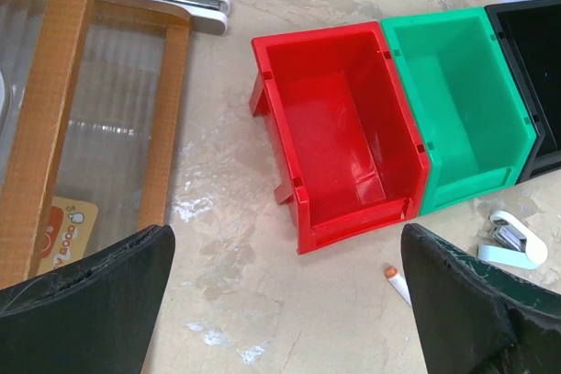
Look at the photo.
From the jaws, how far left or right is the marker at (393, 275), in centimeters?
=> 9.2cm to the right
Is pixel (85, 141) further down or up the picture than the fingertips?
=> Up
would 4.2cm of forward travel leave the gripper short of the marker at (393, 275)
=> Yes
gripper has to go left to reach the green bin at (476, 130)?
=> No
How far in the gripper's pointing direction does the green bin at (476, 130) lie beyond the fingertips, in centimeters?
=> 23.5cm
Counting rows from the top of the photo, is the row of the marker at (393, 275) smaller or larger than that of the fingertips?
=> Larger
